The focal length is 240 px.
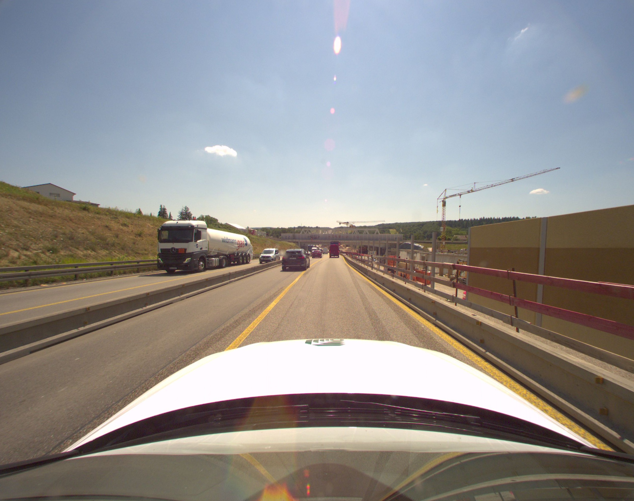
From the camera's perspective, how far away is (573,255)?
8563 millimetres

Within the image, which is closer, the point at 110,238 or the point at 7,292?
the point at 7,292

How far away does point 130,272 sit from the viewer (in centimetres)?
1565

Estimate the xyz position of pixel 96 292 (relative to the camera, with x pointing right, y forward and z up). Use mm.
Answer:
(-8400, 8866, -1618)

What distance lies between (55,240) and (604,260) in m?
29.3

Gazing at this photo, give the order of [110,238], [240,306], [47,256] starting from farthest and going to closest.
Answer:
[110,238]
[47,256]
[240,306]

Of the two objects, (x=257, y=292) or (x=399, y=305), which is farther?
(x=257, y=292)

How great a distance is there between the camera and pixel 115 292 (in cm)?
894

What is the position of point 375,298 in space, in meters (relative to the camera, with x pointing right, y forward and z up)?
(1.68, 7.39, -1.52)

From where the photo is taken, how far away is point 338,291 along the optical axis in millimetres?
8551

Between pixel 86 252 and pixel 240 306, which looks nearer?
pixel 240 306

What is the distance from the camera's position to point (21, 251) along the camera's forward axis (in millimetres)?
14042

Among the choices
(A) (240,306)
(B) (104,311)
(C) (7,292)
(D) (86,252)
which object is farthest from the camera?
(D) (86,252)

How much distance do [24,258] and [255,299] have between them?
53.6 ft

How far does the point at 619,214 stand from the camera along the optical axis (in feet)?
23.7

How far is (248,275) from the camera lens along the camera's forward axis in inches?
546

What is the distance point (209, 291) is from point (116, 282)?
687cm

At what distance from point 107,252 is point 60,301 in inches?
606

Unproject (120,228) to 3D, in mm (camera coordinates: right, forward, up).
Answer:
(-21239, 25028, 2113)

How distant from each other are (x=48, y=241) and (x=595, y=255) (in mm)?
29147

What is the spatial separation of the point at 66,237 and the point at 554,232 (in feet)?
96.5

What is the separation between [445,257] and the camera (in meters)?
60.8

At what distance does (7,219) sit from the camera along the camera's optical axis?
51.7 feet
